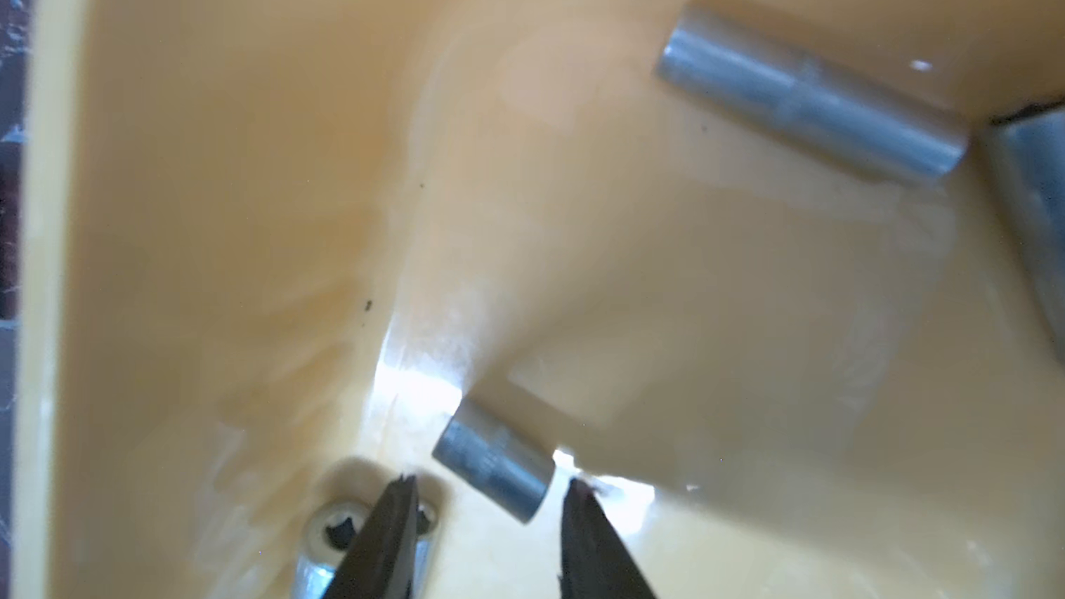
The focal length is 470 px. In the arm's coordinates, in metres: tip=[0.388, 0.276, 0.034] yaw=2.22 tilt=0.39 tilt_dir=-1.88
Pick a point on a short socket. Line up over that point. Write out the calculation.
Short socket: at (490, 470)
Going straight down, the gripper lands at: (496, 476)
Error right in the image ≈ -0.002 m
Error up in the image ≈ 0.001 m
Image right, in the arm's axes = (cos(yaw), sin(yaw)) = (cos(2.22), sin(2.22)) = (-0.605, 0.797)
Image up, in the arm's axes = (-sin(yaw), cos(yaw)) = (-0.797, -0.605)
Move = error right × image right + error up × image up = -0.002 × (-0.605, 0.797) + 0.001 × (-0.797, -0.605) = (0.000, -0.002) m
New position = tip + move = (0.388, 0.276) + (0.000, -0.002) = (0.388, 0.274) m
Distance to move = √(0.000² + (-0.002)²) = 0.002 m
Lined up already (within 0.02 m)? 0.002 < 0.02, so yes
